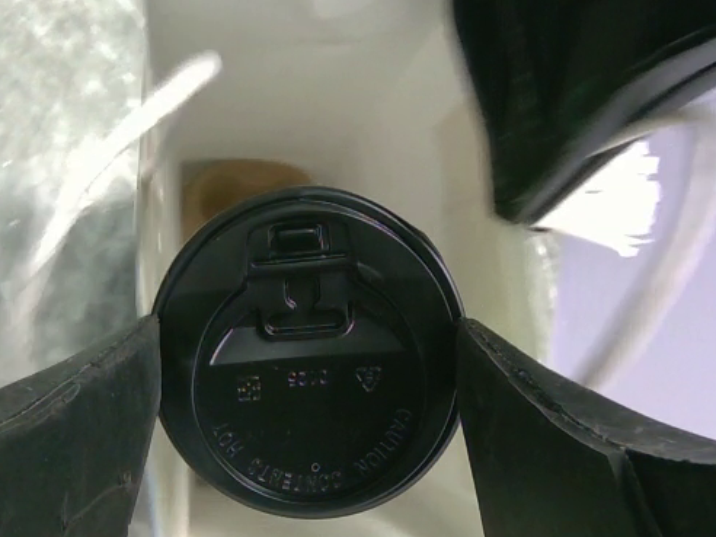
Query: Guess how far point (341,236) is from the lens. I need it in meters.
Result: 0.143 m.
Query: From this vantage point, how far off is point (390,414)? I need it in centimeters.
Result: 14.6 cm.
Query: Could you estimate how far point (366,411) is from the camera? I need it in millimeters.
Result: 146 mm.
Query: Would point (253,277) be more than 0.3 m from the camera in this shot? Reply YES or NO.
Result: NO.
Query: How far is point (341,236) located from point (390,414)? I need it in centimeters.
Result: 4.7 cm.
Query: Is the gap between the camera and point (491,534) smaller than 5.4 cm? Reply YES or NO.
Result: NO.
